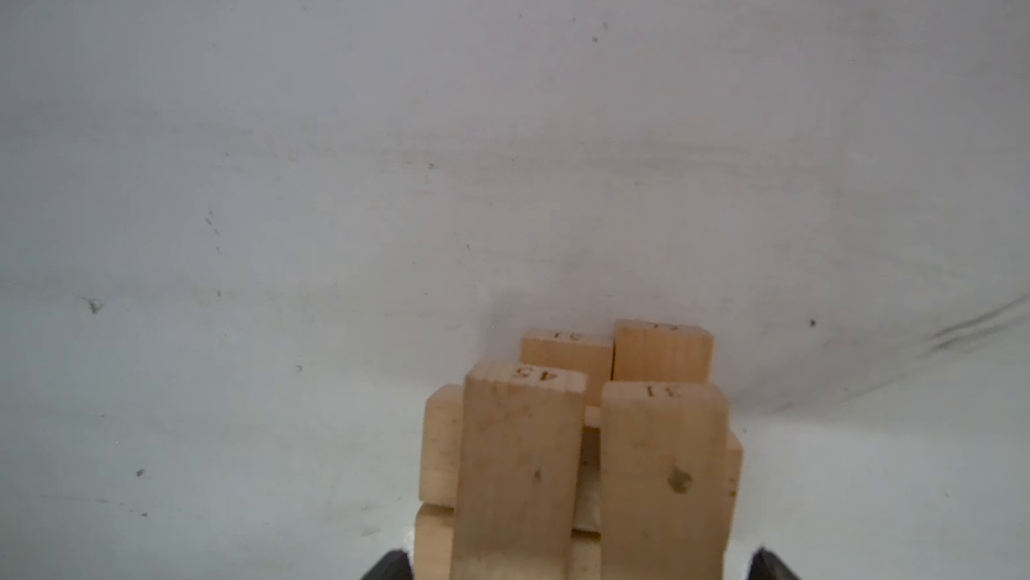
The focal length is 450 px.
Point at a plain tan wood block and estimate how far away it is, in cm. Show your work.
Position in the image: (523, 402)
Edge pixels: (452, 543), (568, 554)
Size in the image = √((568 - 452)² + (554 - 543)²) = 117 px
Physical size ≈ 2.5 cm
Distance from the camera = focal length · physical size / size in the image = 450 · 2.5 / 117 = 9.6 cm
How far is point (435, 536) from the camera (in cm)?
11.2
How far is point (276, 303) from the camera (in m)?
0.135
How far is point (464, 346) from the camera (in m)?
0.132
